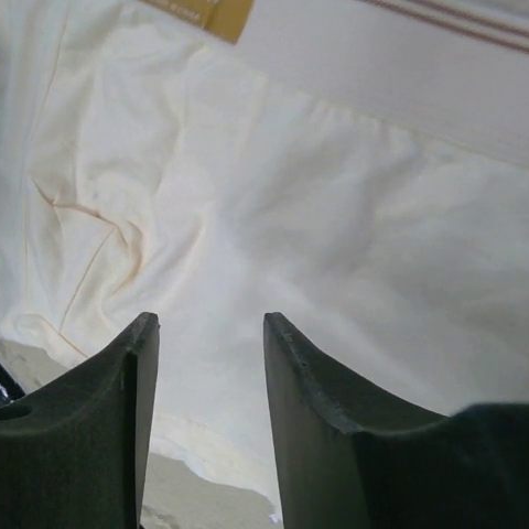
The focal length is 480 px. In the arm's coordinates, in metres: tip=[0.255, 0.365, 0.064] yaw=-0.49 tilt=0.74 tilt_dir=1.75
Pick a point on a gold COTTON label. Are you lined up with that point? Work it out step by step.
Gold COTTON label: pixel (215, 22)
Going straight down, the gripper lands at: (277, 272)
Gap right in the image ≈ -0.025 m
Gap up in the image ≈ 0.091 m
Image right, in the arm's axes = (cos(yaw), sin(yaw)) = (cos(-0.49), sin(-0.49)) = (0.882, -0.471)
Image up, in the arm's axes = (-sin(yaw), cos(yaw)) = (0.471, 0.882)
Move = gap right × image right + gap up × image up = -0.025 × (0.882, -0.471) + 0.091 × (0.471, 0.882) = (0.021, 0.092) m
Goal = tip + move = (0.255, 0.365) + (0.021, 0.092) = (0.276, 0.457) m
Length of the move = √(0.021² + 0.092²) = 0.094 m
Lined up (within 0.02 m)? 0.094 ≥ 0.02, so no
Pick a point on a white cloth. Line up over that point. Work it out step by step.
White cloth: pixel (147, 182)
Going straight down, the gripper lands at: (277, 272)
Gap right in the image ≈ -0.061 m
Gap up in the image ≈ 0.032 m
Image right, in the arm's axes = (cos(yaw), sin(yaw)) = (cos(-0.49), sin(-0.49)) = (0.882, -0.471)
Image up, in the arm's axes = (-sin(yaw), cos(yaw)) = (0.471, 0.882)
Move = gap right × image right + gap up × image up = -0.061 × (0.882, -0.471) + 0.032 × (0.471, 0.882) = (-0.039, 0.057) m
Goal = tip + move = (0.255, 0.365) + (-0.039, 0.057) = (0.216, 0.422) m
Length of the move = √((-0.039)² + 0.057²) = 0.069 m
Lined up to begin with (within 0.02 m)? 0.069 ≥ 0.02, so no
